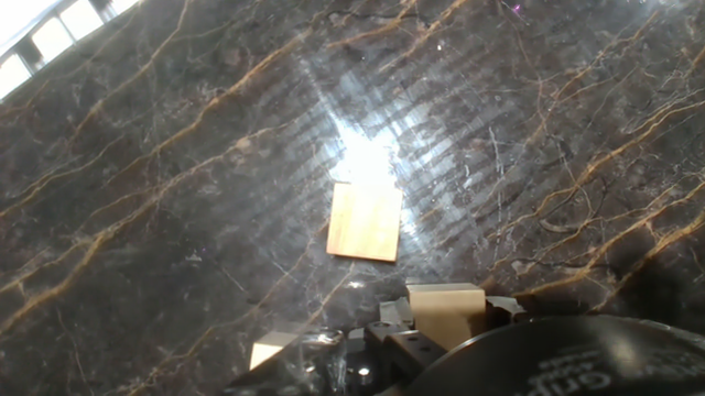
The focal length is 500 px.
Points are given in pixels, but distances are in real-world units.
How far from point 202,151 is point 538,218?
0.162 m

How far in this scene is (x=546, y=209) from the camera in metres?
0.232

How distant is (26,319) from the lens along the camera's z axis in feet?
0.787

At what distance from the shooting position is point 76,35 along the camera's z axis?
0.819 ft

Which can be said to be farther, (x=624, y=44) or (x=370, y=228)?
(x=624, y=44)

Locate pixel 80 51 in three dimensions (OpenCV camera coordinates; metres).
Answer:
(-0.139, -0.075, 0.249)

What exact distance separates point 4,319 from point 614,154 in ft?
0.983

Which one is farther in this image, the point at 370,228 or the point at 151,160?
the point at 151,160

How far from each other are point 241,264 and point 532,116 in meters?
0.154

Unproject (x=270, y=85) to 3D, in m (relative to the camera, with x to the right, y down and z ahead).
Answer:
(-0.043, -0.057, 0.243)

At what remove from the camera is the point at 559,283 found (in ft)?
0.751

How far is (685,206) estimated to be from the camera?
9.00 inches

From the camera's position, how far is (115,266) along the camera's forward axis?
9.44 inches

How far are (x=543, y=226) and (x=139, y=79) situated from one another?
207 millimetres

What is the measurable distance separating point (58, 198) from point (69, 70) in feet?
0.209

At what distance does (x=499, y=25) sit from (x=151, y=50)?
6.68 inches

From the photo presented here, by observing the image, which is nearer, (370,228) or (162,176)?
(370,228)

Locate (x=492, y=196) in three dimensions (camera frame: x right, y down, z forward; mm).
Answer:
(62, -2, 233)

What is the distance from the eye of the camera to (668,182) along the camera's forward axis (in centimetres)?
23.0

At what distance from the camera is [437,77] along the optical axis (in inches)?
9.39

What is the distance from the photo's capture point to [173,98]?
24.5 cm
